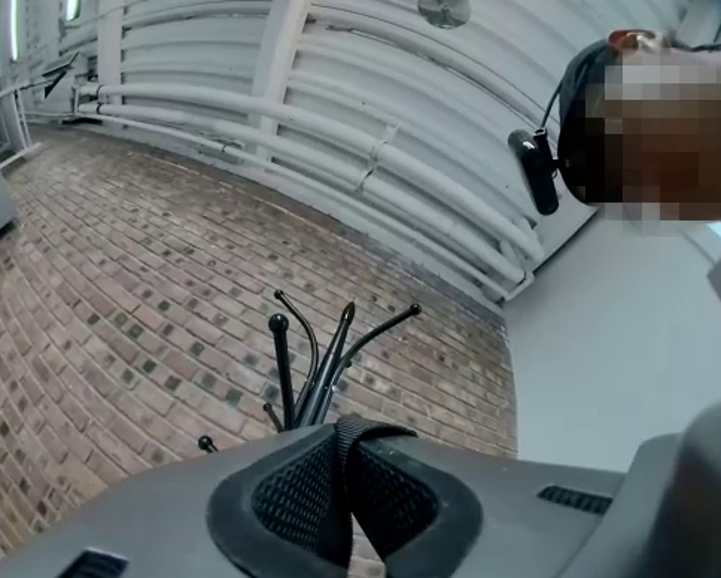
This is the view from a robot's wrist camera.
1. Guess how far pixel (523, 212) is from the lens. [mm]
1297 millimeters
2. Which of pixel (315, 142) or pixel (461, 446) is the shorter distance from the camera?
pixel (461, 446)
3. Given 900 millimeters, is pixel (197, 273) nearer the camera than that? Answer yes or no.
yes
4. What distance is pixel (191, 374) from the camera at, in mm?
474 millimeters
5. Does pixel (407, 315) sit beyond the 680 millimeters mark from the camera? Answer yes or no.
no
